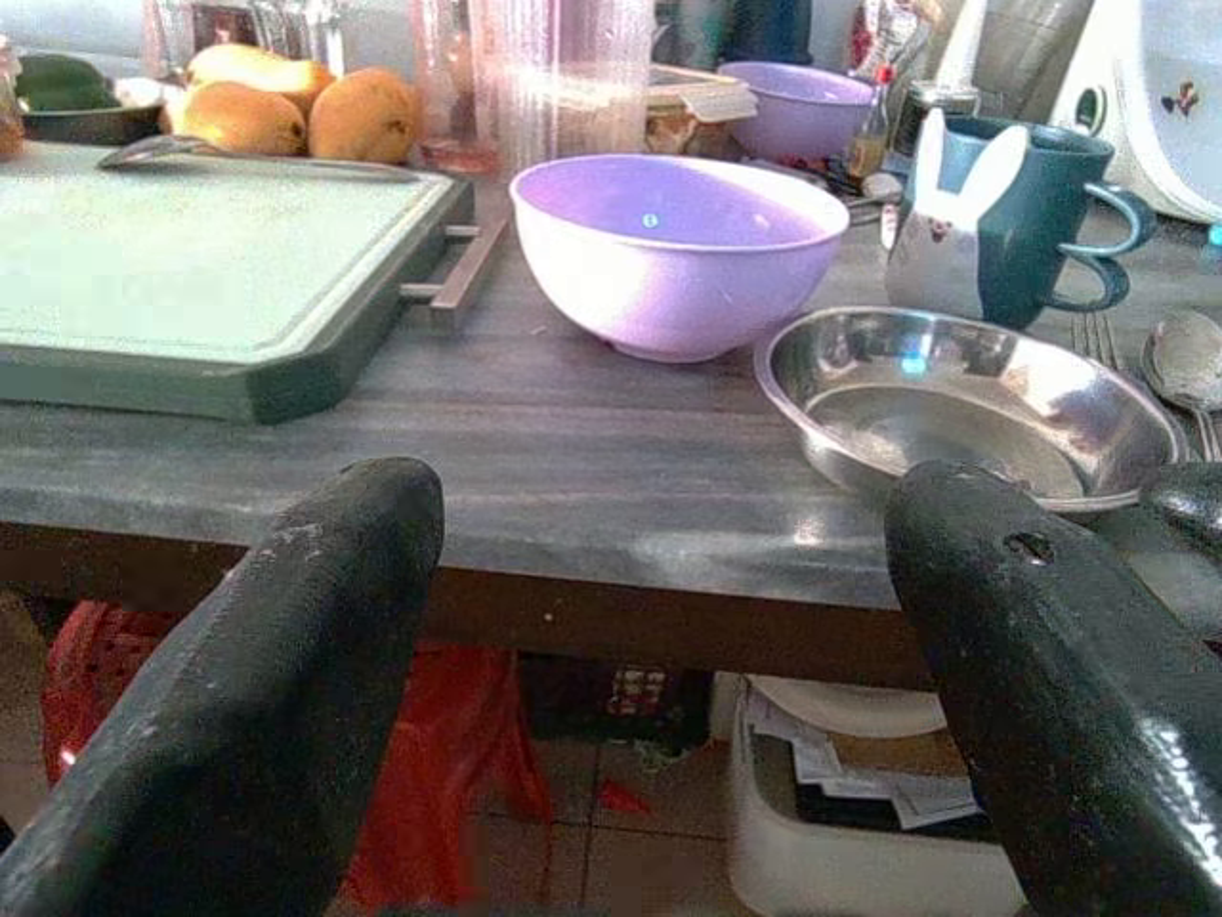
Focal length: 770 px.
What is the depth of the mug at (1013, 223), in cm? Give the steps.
Real size ≈ 9.5 cm
Edges: (902, 201), (1132, 248)
Size in pixels = √((1132 - 902)² + (248 - 201)²) = 235 px
Depth = focal length × real size / size in pixels = 770 × 9.5 / 235 = 31.1 cm
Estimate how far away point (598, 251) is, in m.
0.276
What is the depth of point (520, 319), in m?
0.356
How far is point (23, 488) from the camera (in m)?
0.235
